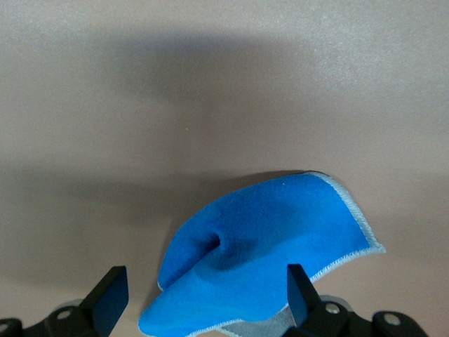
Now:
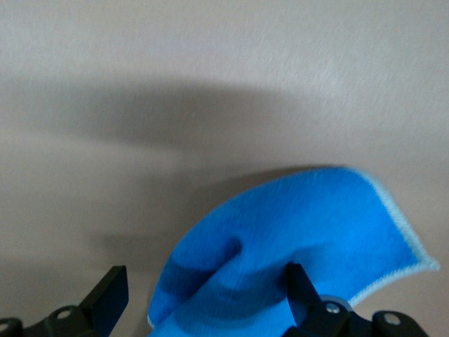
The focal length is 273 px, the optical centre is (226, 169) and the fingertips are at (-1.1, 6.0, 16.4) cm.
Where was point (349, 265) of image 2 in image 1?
[316, 247]
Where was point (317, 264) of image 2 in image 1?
[289, 248]
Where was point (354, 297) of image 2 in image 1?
[320, 271]
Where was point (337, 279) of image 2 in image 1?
[306, 258]
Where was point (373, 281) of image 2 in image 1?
[336, 260]
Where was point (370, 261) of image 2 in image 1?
[334, 244]
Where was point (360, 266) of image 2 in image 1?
[326, 248]
